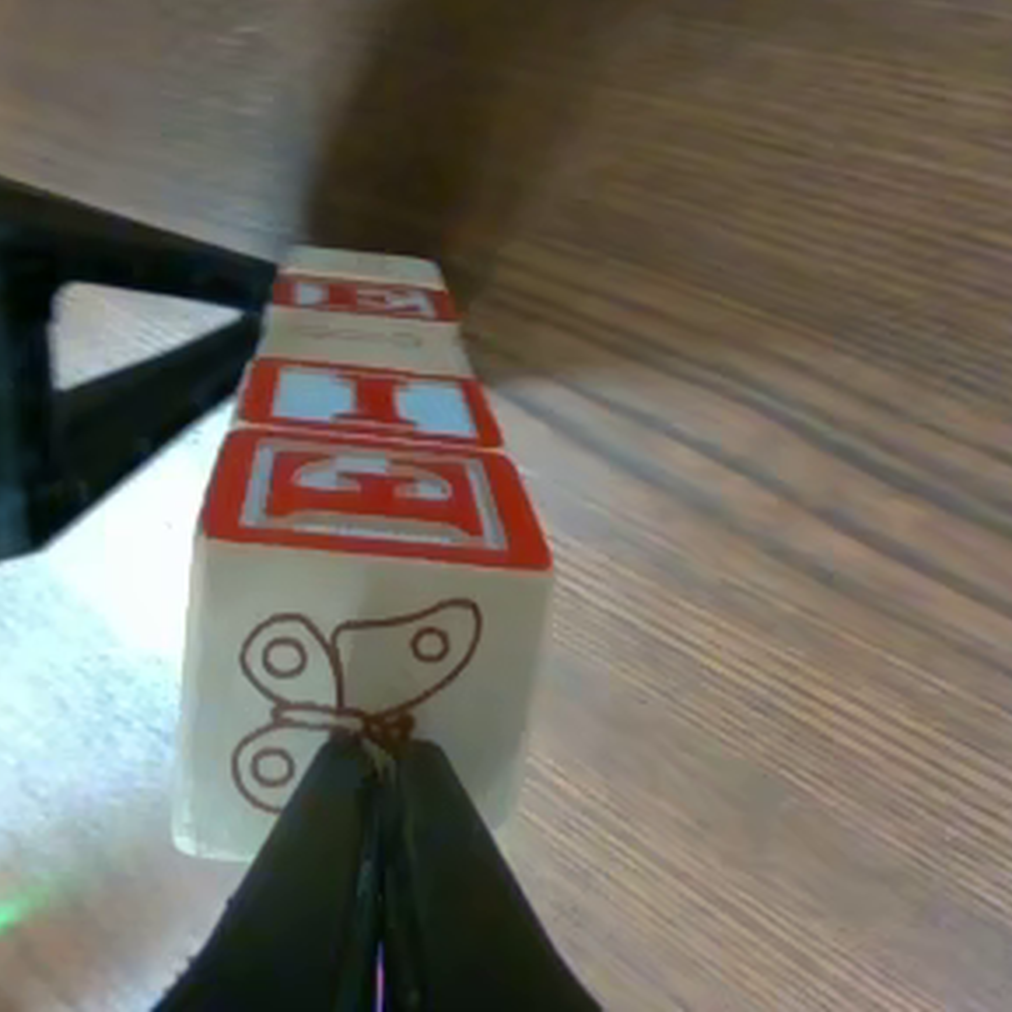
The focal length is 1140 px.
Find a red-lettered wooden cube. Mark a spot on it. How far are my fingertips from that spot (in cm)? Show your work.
Where the fingertips would meet: at (372, 795), depth ≈ 9.5 cm
Red-lettered wooden cube: at (372, 579), depth ≈ 9.2 cm
Forward = object depth - fingertip depth = 9.2 - 9.5 = -0.3 cm
Right of the fingertips ≈ 0.0 cm
Down from the fingertips ≈ -1.9 cm
Distance = sqrt(forward^2 + right^2 + down^2) = sqrt((-0.3)^2 + 0.0^2 + (-1.9)^2) = 1.9 cm
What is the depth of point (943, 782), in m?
0.18
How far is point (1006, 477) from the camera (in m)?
0.17
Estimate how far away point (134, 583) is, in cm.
31.7
